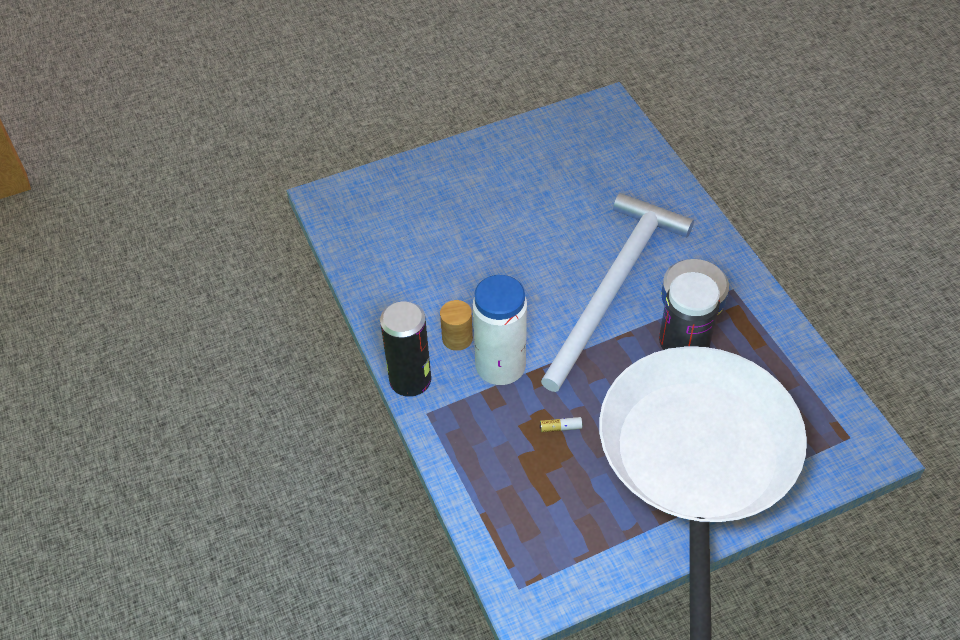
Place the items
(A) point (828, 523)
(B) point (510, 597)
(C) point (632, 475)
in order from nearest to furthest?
(B) point (510, 597)
(C) point (632, 475)
(A) point (828, 523)

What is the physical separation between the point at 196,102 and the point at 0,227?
57.4cm

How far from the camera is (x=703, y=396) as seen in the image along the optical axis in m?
1.396

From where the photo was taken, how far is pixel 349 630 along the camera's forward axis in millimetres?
2011

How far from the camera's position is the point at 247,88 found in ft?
9.503

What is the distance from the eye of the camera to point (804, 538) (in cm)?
210.0

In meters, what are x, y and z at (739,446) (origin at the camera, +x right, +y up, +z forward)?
(0.311, -0.152, 1.352)

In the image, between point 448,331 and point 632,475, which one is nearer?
point 632,475

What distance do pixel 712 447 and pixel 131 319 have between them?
4.973 ft

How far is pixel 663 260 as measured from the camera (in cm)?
153.7

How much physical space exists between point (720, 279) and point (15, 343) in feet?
5.309

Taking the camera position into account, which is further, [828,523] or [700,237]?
[828,523]

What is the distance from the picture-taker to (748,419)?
1.375 metres

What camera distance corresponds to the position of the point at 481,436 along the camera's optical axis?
1.373 m

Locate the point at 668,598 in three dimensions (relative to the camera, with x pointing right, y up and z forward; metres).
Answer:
(0.340, -0.502, 2.035)

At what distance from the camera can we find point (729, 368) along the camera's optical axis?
1390 mm

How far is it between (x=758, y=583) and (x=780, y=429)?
0.793 metres

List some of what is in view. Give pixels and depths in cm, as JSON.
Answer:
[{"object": "cylinder", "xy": [456, 325], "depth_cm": 141.0}, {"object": "hammer", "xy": [614, 279], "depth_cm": 148.5}]
